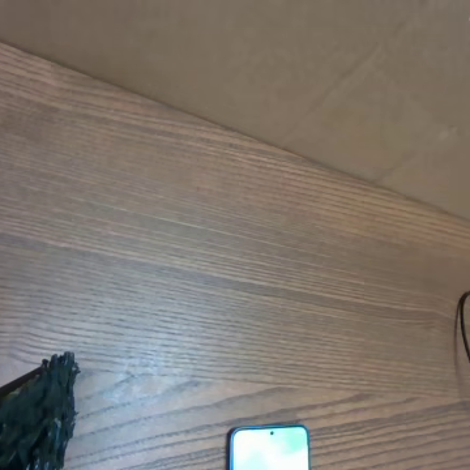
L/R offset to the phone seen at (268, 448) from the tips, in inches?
0.4 in left

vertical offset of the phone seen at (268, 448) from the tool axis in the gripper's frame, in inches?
9.5 in down

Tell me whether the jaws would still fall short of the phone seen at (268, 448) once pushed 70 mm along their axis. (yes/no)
yes

